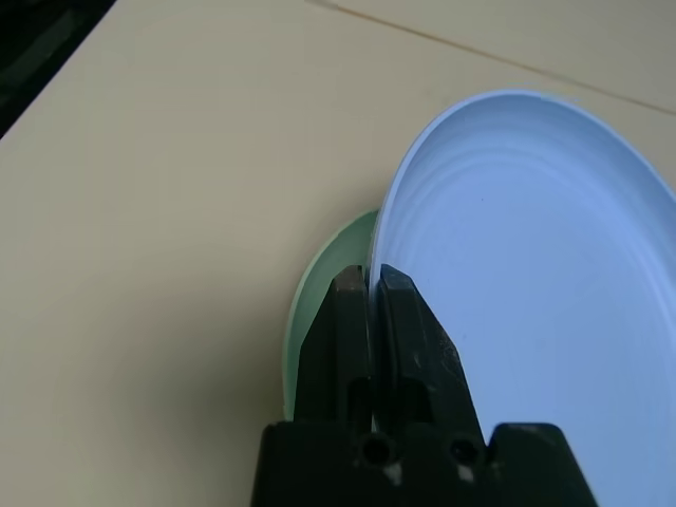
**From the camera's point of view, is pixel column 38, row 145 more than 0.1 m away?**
Yes.

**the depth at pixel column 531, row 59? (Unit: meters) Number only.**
0.369

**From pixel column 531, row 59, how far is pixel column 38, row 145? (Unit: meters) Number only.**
0.383

